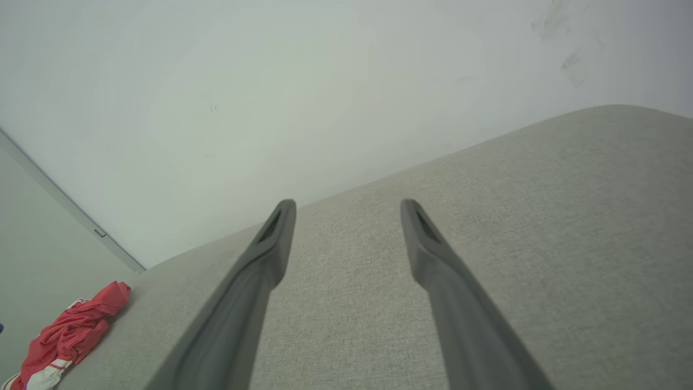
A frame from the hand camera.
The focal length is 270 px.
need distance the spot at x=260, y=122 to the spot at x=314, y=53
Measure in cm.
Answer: 20.6 centimetres
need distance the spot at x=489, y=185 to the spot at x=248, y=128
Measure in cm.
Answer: 55.0 centimetres
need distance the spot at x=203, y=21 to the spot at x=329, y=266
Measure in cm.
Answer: 57.8 centimetres
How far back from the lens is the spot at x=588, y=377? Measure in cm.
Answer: 14.8 centimetres
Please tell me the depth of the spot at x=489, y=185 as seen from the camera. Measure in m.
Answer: 0.324 metres
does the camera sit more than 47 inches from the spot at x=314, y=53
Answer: No
